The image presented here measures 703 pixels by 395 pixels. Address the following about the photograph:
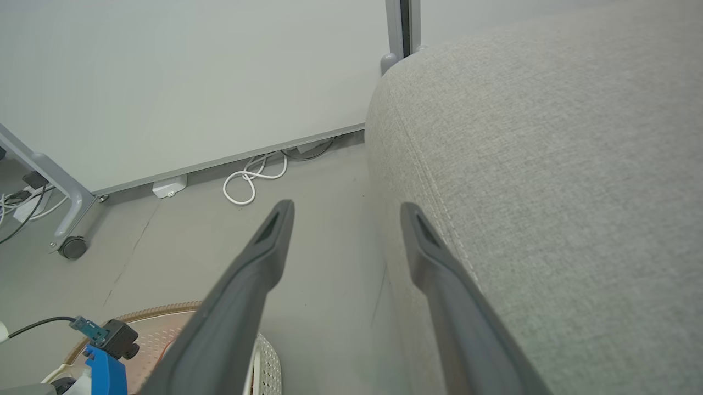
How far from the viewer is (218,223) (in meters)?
0.692

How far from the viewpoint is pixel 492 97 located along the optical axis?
0.665 feet

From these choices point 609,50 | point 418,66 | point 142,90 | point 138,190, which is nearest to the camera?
point 609,50

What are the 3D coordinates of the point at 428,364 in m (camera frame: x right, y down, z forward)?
(0.048, 0.101, 0.159)

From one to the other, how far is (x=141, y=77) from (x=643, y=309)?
80.5cm

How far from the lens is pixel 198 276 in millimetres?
592

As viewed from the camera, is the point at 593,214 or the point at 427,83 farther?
the point at 427,83

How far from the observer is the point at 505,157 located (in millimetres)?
164

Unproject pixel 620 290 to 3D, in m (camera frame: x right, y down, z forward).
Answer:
(0.109, 0.038, 0.101)

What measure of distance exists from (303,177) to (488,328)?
71.0 cm

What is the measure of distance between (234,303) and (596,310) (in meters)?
0.133

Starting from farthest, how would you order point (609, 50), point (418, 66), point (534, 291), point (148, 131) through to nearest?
point (148, 131)
point (418, 66)
point (609, 50)
point (534, 291)

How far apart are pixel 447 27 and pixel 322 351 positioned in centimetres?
68.8

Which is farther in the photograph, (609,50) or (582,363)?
(609,50)

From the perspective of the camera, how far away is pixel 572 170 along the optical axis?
140 millimetres

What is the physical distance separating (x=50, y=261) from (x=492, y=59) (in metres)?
1.138

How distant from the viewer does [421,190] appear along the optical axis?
0.630ft

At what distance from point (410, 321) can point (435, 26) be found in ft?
2.010

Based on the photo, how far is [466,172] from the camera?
0.171m

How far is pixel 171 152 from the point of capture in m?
0.720

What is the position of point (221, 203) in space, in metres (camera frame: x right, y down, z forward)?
(-0.352, 0.021, 0.741)

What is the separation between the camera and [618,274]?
0.344ft

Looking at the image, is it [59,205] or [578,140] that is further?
[59,205]
